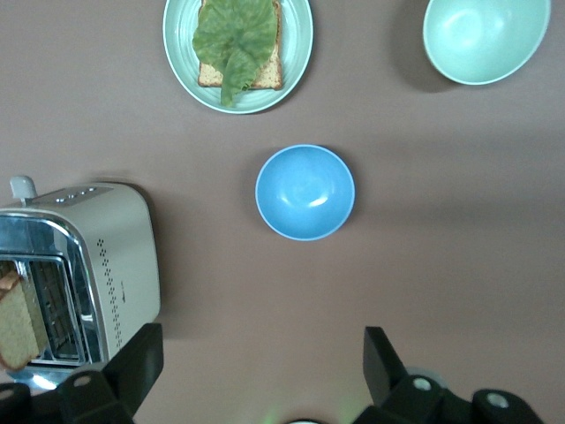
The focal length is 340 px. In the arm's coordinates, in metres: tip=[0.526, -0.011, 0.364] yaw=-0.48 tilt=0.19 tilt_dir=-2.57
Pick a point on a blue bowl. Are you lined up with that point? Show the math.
Blue bowl: at (305, 187)
Where the gripper would land: (301, 196)
Error right in the image ~ 0.006 m
Error up in the image ~ 0.013 m
Image right, in the arm's axes = (cos(yaw), sin(yaw)) = (cos(-0.48), sin(-0.48)) = (0.887, -0.462)
Image up, in the arm's axes = (-sin(yaw), cos(yaw)) = (0.462, 0.887)
Move = error right * image right + error up * image up = 0.006 * (0.887, -0.462) + 0.013 * (0.462, 0.887) = (0.011, 0.009) m
New position = tip + move = (0.526, -0.011) + (0.011, 0.009) = (0.537, -0.002) m
Length of the move = sqrt(0.011**2 + 0.009**2) = 0.014 m
Lined up (within 0.02 m)? 0.014 < 0.02, so yes
